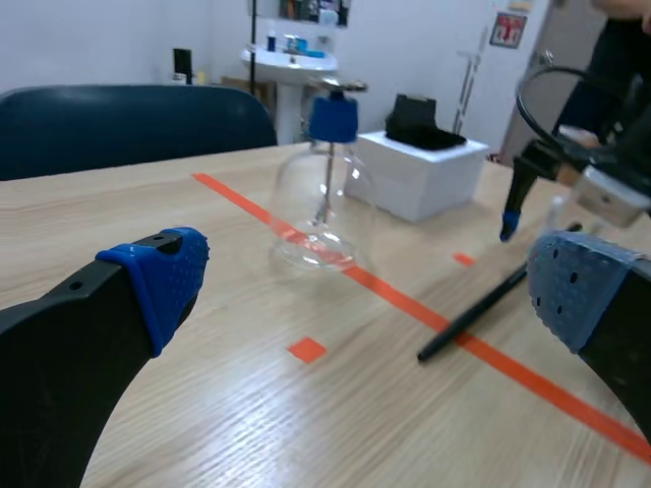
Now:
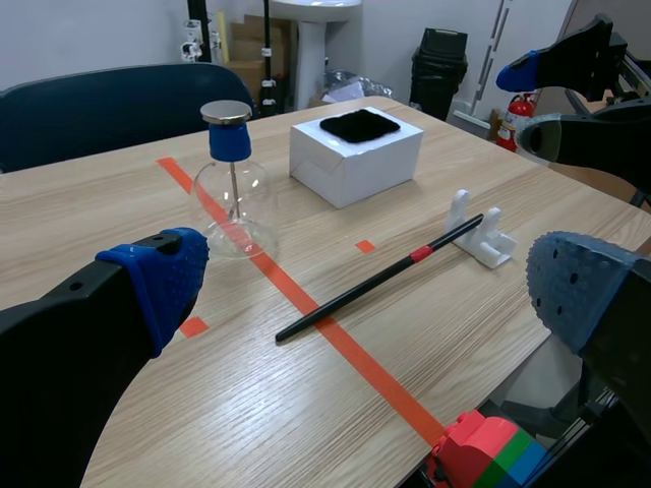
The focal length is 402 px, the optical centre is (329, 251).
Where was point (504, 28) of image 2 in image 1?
[470, 95]
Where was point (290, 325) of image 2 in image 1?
[428, 343]
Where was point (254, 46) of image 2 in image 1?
hidden
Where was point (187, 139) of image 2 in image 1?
[219, 157]
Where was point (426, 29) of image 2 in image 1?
[398, 96]
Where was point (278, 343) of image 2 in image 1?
[423, 364]
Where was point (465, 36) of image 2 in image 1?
[434, 102]
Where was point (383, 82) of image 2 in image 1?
hidden
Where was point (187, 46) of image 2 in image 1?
hidden
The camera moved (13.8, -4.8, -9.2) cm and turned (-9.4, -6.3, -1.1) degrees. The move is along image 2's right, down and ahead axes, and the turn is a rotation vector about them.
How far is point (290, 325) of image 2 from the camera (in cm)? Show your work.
Match in image 1: (428, 343)
Lens distortion: small
Corrected for the turn = (428, 343) rotated by (9.4, 6.3, 1.1) degrees = (472, 280)
Shift in x = 472 - 290 = 182 px
Pixels from centre = 472 - 329 = 143 px
Depth = (focal length * move right - pixels from centre * move ahead) / shift = (402 * 13.8 - 143 * (-9.2)) / 182 = (5547.6 - (-1315.6)) / 182 = 6863.2 / 182 = 37.7 cm
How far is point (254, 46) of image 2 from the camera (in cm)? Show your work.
Match in image 1: hidden, so can't triangulate
Estimated depth ≈ 229.5 cm
